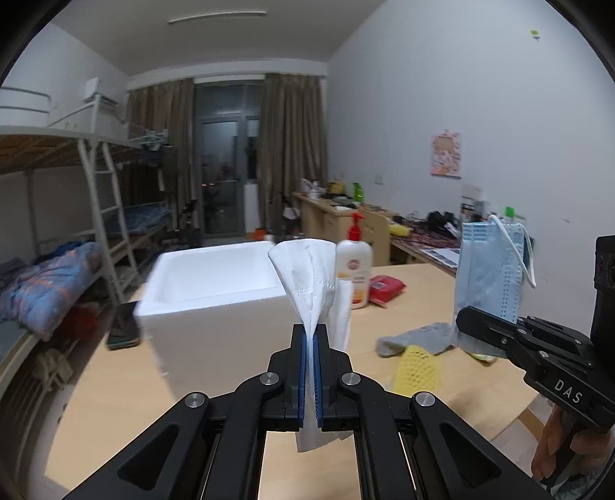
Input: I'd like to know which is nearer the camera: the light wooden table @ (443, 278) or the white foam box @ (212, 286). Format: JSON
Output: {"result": "white foam box"}
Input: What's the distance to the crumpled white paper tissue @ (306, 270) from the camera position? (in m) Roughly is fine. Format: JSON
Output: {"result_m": 0.13}
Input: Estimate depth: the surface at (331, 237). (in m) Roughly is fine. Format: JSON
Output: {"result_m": 2.02}
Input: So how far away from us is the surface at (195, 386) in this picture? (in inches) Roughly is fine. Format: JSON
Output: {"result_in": 8}
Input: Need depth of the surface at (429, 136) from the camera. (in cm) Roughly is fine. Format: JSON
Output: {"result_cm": 146}
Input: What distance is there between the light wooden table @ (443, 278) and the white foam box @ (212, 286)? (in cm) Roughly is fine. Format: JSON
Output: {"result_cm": 65}
